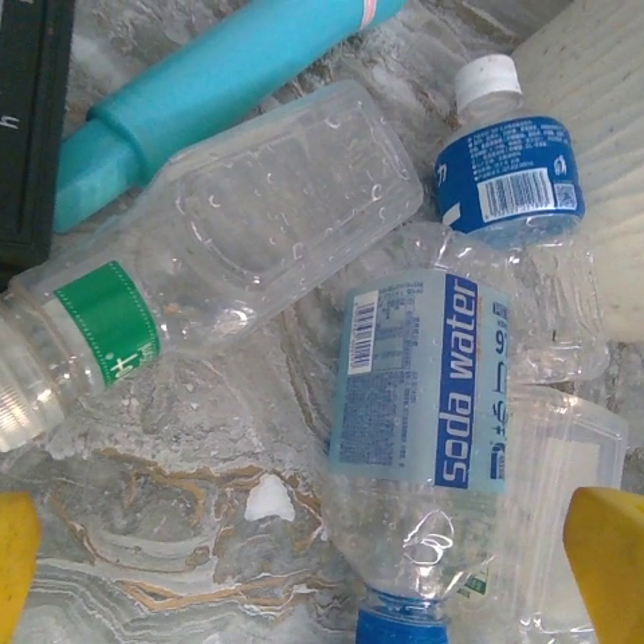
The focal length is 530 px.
The actual length of the green label @ 103,302 is close to 1.1 inches.
